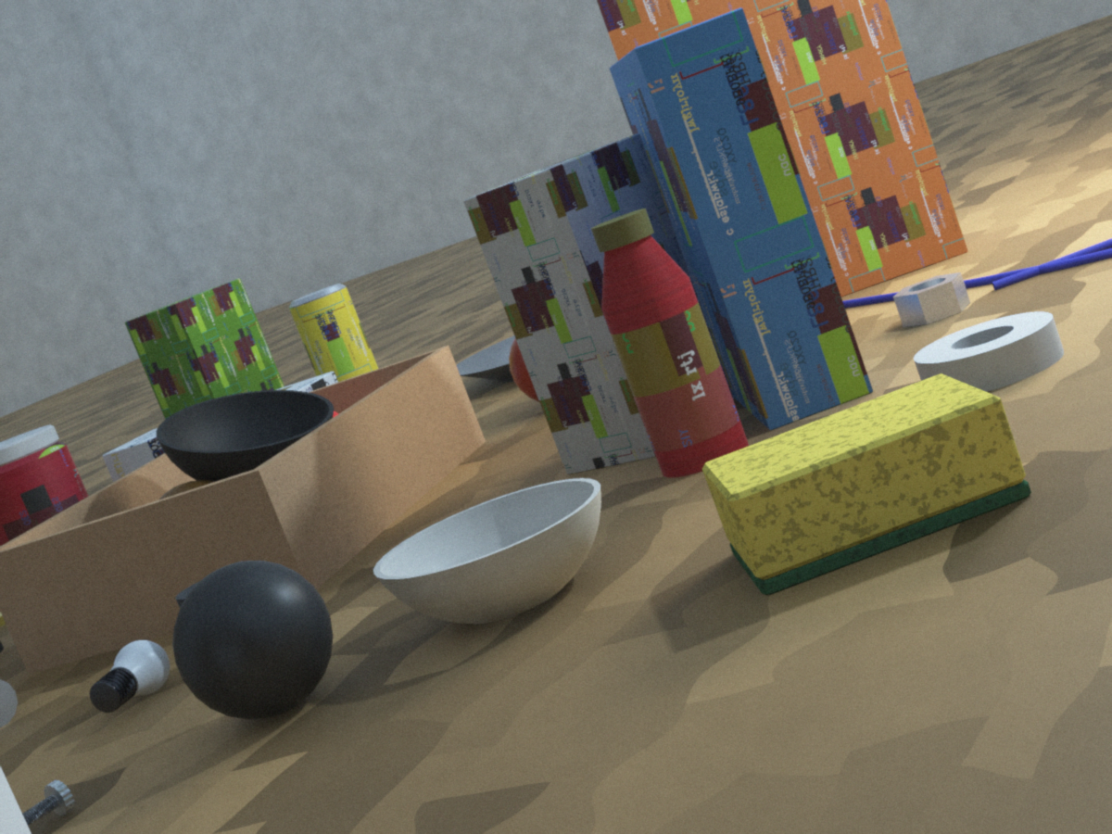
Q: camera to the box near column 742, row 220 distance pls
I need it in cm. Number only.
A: 82.9
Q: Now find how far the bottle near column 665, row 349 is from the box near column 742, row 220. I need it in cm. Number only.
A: 8.5
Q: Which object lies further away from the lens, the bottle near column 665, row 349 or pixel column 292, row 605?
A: bottle near column 665, row 349
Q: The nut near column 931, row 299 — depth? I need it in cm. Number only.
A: 96.8
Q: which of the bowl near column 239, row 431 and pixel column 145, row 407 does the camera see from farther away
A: pixel column 145, row 407
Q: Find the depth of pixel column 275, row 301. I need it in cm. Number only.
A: 518.4
